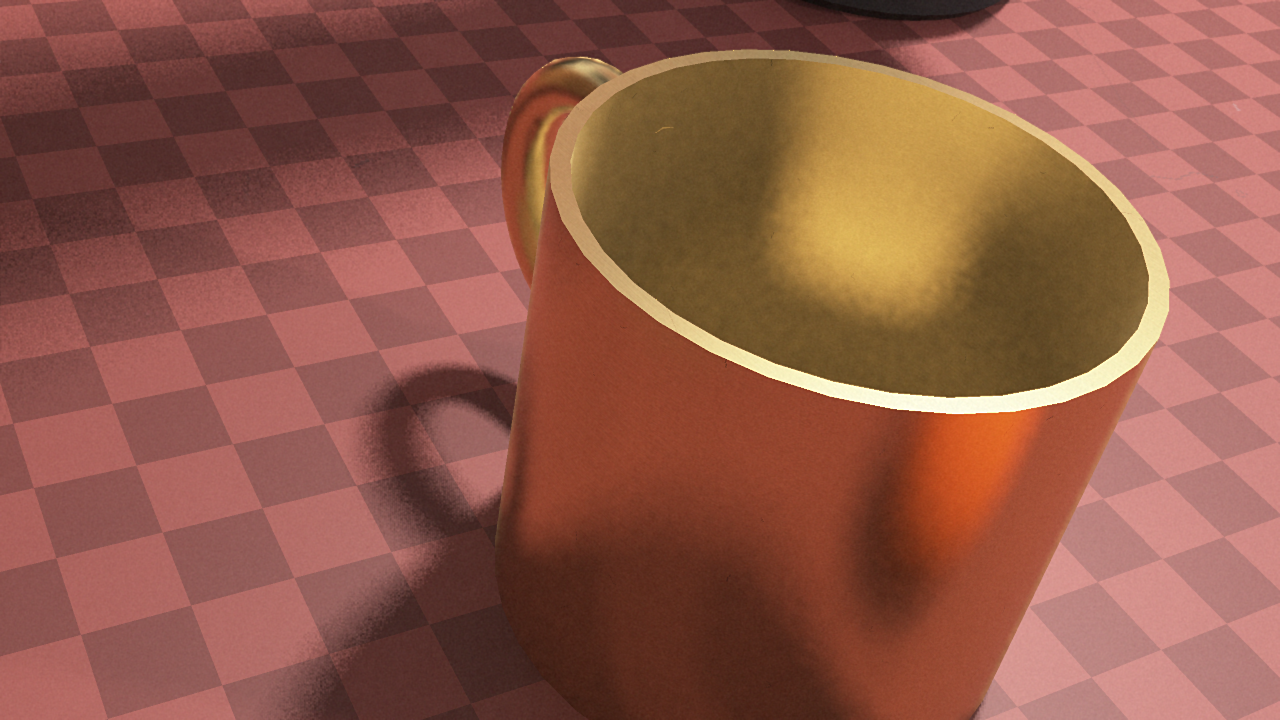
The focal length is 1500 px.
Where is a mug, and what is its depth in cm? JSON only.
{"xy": [759, 475], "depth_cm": 19.5}
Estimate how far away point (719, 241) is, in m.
0.274
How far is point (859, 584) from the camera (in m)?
0.205
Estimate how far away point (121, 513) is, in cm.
25.7
